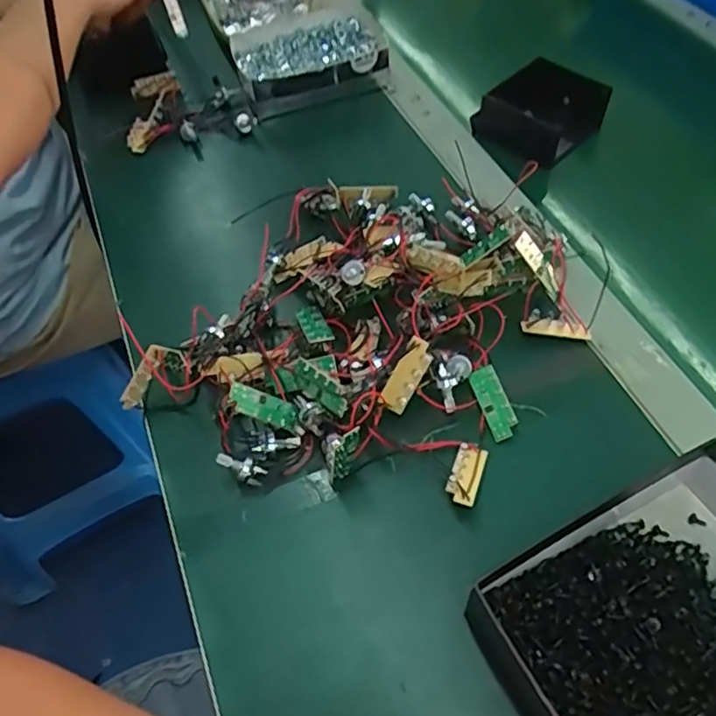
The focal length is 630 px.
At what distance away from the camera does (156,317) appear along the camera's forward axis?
1.701 ft

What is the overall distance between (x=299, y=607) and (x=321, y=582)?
18 mm

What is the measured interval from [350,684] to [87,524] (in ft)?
2.790

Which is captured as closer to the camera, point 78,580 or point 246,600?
point 246,600

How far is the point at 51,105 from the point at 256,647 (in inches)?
16.35

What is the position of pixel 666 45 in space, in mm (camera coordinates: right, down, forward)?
(361, -366, 733)

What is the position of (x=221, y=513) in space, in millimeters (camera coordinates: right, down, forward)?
(-82, 94, 377)

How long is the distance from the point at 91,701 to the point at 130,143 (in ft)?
1.539

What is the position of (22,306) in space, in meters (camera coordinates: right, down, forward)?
(-0.360, -0.055, 0.672)

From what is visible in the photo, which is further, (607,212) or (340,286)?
(607,212)

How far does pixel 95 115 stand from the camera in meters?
0.588

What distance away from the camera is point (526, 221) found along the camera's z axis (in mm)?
493

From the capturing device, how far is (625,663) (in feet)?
1.004

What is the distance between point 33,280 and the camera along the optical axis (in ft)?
2.213

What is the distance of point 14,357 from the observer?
0.705m

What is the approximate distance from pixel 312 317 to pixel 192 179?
22.9 centimetres

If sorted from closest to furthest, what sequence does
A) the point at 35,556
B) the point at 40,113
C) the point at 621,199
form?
the point at 40,113
the point at 621,199
the point at 35,556

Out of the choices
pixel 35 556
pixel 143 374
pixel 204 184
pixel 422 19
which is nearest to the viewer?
pixel 143 374

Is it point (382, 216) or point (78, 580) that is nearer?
point (382, 216)

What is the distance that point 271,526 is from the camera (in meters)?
0.369

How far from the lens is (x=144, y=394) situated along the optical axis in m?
0.412

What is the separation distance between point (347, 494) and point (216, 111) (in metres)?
0.433

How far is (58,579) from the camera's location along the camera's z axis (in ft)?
3.499
